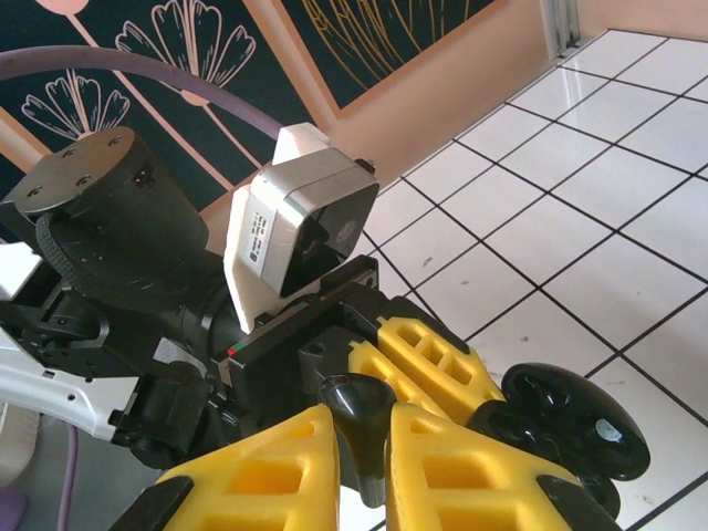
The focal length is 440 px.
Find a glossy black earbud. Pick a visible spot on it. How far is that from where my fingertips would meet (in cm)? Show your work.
Where the fingertips would meet: pixel (363, 431), depth: about 9.3 cm
Glossy black earbud: pixel (586, 420), depth: about 13.6 cm
Ahead = object depth - fingertip depth = 13.6 - 9.3 = 4.3 cm
Right of the fingertips: about 7.1 cm
Down from the fingertips: about 1.3 cm
Total distance = sqrt(ahead^2 + right^2 + down^2) = sqrt(4.3^2 + 7.1^2 + 1.3^2) = 8.4 cm
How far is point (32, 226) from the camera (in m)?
0.173
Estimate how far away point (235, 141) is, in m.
0.631
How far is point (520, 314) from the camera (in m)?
0.440
